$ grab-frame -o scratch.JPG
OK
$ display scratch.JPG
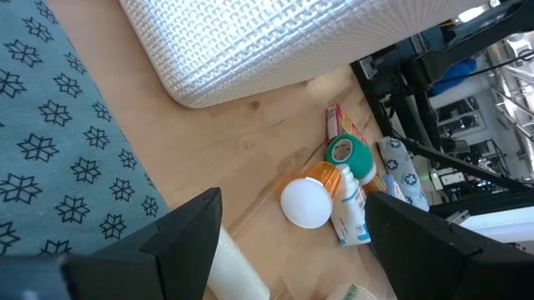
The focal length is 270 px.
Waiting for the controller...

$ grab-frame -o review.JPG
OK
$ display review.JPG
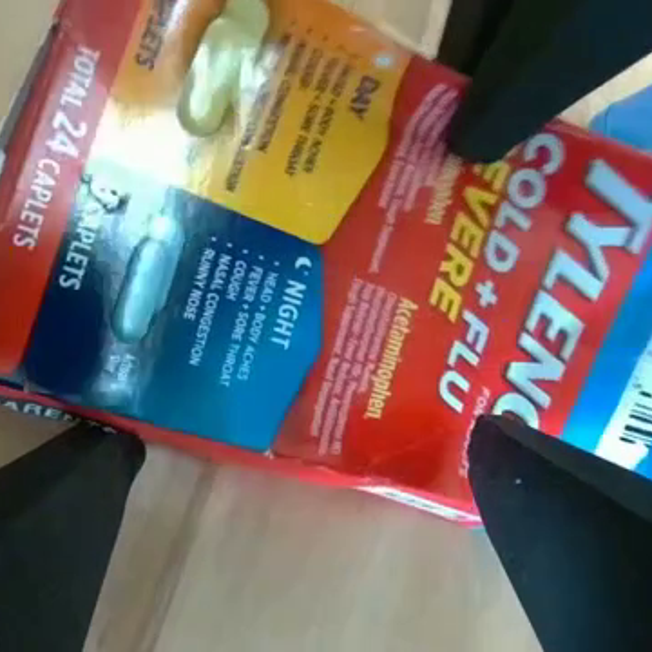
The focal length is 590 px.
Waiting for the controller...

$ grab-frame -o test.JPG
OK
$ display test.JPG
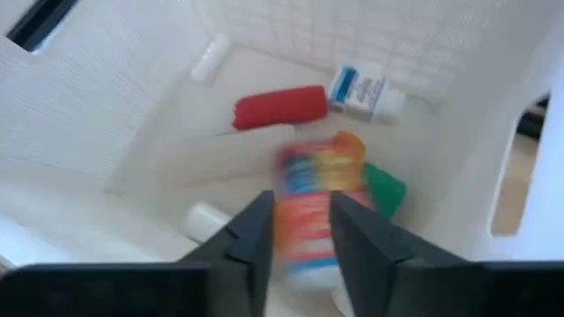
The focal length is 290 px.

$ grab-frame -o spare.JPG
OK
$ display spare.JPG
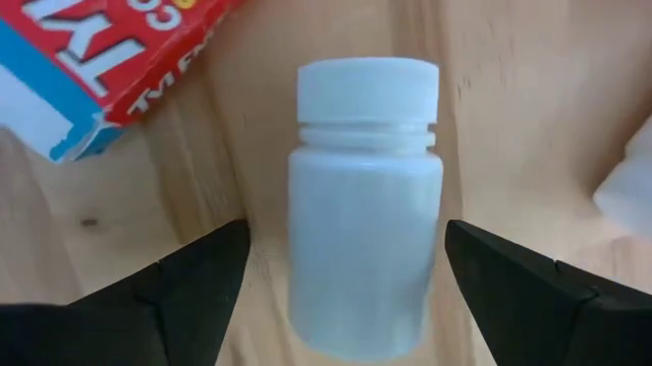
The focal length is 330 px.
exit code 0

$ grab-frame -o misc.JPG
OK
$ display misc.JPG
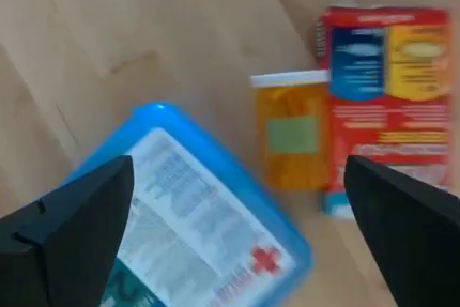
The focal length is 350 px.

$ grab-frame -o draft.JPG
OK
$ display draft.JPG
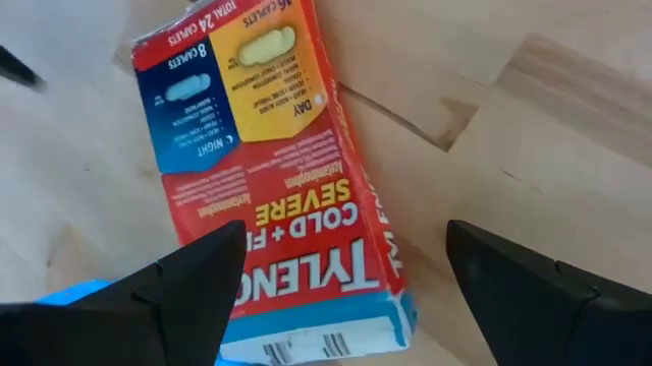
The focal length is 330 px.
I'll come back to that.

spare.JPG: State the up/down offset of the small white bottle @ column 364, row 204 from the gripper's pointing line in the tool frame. I'd say 2.3 centimetres up.
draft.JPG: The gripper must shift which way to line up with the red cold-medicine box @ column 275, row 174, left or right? Easy: left.
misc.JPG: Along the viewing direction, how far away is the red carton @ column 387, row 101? Around 21.9 centimetres.
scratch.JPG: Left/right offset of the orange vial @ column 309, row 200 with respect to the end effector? Approximately 1.9 centimetres right.
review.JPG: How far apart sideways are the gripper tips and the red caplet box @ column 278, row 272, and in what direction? Approximately 0.5 centimetres left.
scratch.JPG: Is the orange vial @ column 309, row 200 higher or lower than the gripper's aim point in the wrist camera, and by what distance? Moving 4.6 centimetres down aligns it.
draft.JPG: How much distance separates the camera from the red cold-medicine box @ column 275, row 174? The red cold-medicine box @ column 275, row 174 sits about 11.0 centimetres away.
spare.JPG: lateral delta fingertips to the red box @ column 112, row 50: Roughly 6.0 centimetres left.
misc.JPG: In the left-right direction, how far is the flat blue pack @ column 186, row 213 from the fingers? Approximately 2.7 centimetres left.
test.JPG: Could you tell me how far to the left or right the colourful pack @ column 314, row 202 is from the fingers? Should be 1.8 centimetres right.
